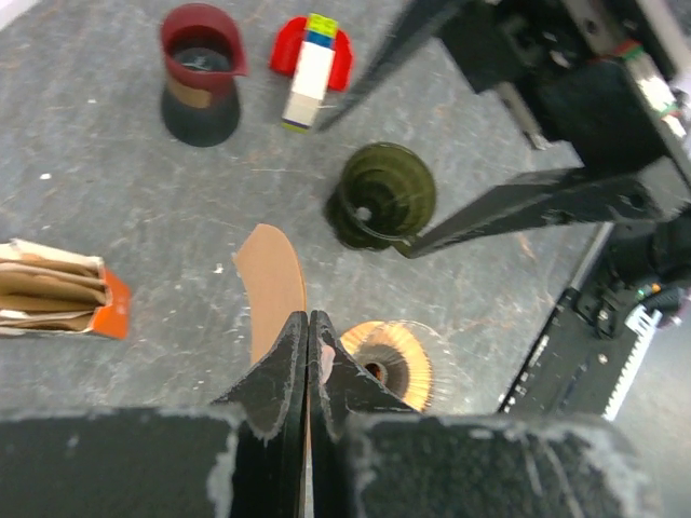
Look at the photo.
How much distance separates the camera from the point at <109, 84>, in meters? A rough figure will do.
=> about 0.50 m
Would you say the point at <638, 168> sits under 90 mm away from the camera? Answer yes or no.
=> no
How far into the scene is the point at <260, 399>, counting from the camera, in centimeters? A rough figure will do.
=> about 8 cm
